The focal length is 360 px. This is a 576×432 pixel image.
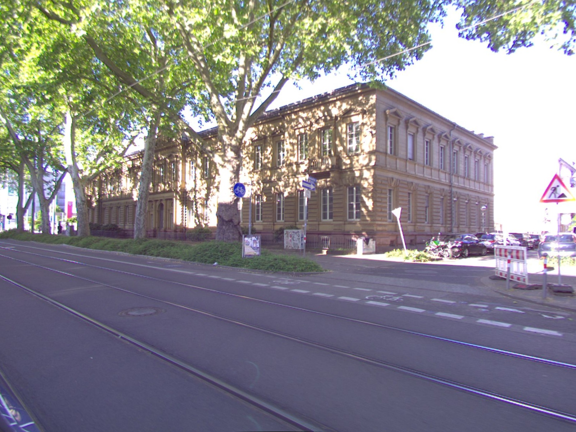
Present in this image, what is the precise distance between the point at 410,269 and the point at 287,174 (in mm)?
14706

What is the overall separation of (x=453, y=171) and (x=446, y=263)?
15.0 m

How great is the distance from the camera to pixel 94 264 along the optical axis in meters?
14.6

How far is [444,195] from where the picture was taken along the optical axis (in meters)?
29.7

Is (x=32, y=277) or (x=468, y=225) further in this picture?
(x=468, y=225)

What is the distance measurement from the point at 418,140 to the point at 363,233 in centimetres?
911

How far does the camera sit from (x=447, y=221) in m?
30.1

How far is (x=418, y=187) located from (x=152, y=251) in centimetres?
1891

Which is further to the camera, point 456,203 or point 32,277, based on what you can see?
point 456,203

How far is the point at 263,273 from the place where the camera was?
1286cm

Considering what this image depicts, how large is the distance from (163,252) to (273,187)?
13.0 m

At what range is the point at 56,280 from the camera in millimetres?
9835

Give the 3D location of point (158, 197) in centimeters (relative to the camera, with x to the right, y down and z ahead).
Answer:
(-1440, -198, 3973)

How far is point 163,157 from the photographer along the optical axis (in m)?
39.8

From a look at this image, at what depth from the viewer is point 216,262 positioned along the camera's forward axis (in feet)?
48.3

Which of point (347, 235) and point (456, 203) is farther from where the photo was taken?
point (456, 203)

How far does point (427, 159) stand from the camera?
28407 mm

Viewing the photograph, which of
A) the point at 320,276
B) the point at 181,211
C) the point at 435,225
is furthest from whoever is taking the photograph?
the point at 181,211

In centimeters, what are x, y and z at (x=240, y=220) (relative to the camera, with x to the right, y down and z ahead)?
(-221, 18, 1675)

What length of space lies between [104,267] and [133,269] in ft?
4.90

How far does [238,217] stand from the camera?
53.9 feet

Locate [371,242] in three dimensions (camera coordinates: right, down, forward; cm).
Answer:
(495, 151, 2149)

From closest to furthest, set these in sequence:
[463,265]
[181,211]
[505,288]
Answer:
[505,288] < [463,265] < [181,211]
